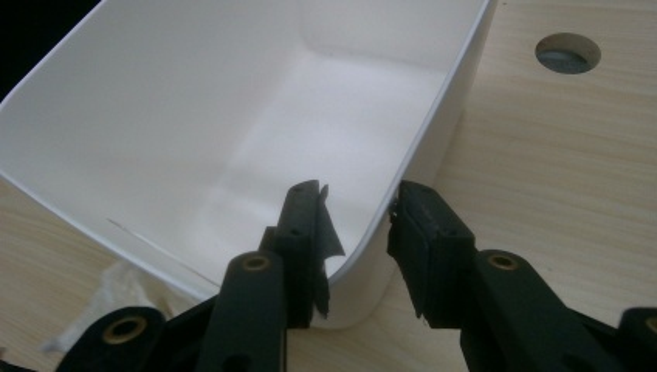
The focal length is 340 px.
1. For this image, determine the depth of the point at <199, 137>. No need to be exact.
It's 270 millimeters away.
2. Is the point at <101, 25> at a shallower depth than the point at <563, 163>?
yes
3. Relative to the camera, is the point at <417, 347> farther off than the point at <301, 264>?
yes
4. Can you tell how far the point at <157, 110> is from the camera? No need to be exact.
Roughly 238 millimeters.
5. Tell me the distance from the camera to the point at <168, 202>. No need to be exact.
Roughly 256 millimeters from the viewpoint.
6. What's the as-the-crow-flies distance from the point at <101, 25> to the point at <199, 137>? No need to be exact.
Just about 96 millimeters.
